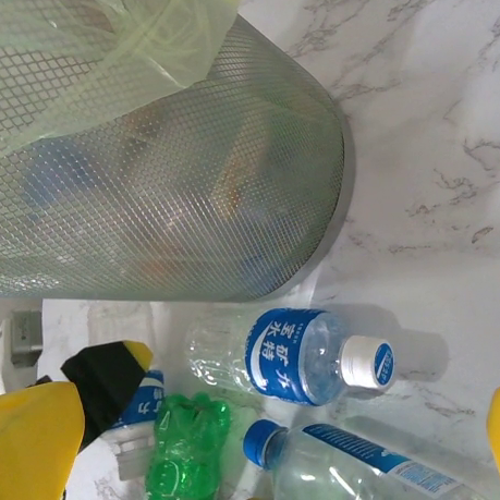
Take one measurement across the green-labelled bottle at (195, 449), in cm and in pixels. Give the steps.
Physical span ≈ 5.3 cm
Edges: (156, 443), (220, 454)
Apparent span = √((220 - 156)² + (454 - 443)²) = 65 px
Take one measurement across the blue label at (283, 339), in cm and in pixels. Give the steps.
Physical span ≈ 5.7 cm
Edges: (278, 396), (286, 308)
Apparent span = √((286 - 278)² + (396 - 308)²) = 88 px
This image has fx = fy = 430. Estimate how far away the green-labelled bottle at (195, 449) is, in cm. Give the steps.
Depth = focal length × physical span / apparent span = 430 × 5.3 / 65 = 35.1 cm
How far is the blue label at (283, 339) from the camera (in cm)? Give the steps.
Depth = focal length × physical span / apparent span = 430 × 5.7 / 88 = 27.9 cm
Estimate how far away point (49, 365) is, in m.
0.645
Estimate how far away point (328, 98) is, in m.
0.346
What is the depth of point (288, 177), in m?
0.277
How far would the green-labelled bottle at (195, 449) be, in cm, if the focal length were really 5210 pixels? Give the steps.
Depth = focal length × physical span / apparent span = 5210 × 5.3 / 65 = 424.8 cm
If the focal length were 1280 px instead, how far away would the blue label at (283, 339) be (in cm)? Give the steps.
Depth = focal length × physical span / apparent span = 1280 × 5.7 / 88 = 82.9 cm
